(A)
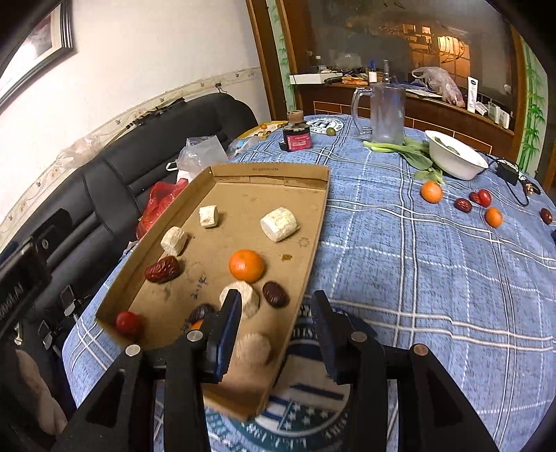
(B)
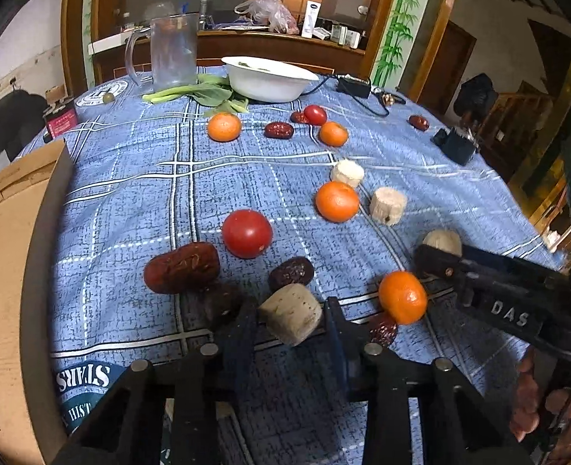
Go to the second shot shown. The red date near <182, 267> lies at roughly 11.7 cm from the camera.
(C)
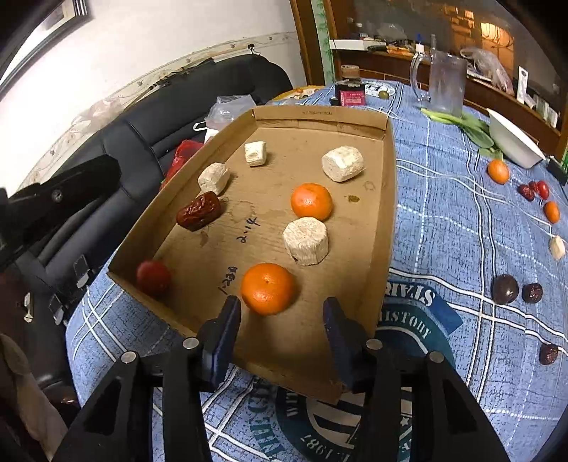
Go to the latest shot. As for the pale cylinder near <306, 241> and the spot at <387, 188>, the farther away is the spot at <387, 188>.
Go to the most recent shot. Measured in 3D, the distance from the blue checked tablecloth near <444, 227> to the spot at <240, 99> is 77.4 cm.
